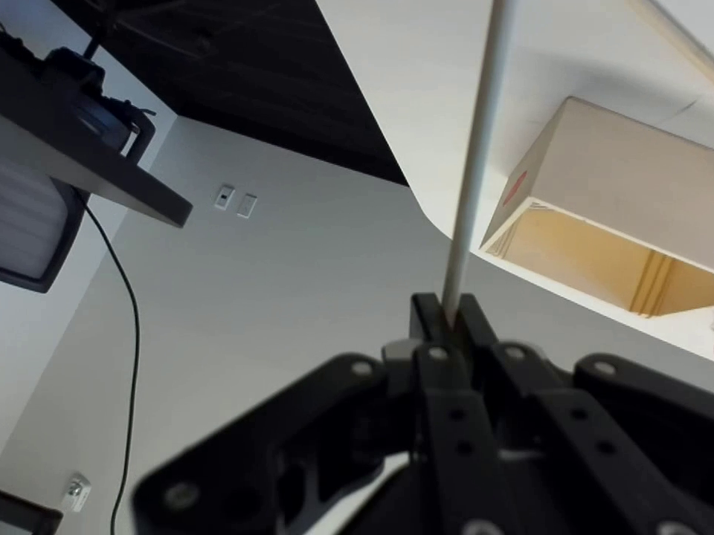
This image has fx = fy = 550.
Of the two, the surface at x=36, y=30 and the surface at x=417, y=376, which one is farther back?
the surface at x=36, y=30

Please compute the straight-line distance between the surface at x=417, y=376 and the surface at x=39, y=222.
about 1.81 m

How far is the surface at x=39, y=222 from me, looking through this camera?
about 1.63 m

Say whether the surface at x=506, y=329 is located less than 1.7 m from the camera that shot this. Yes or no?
no

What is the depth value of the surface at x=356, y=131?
about 2.66 m

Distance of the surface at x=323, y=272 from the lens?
about 2.89 m

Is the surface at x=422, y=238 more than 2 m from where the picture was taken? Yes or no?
yes

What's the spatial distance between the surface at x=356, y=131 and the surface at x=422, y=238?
about 0.64 m

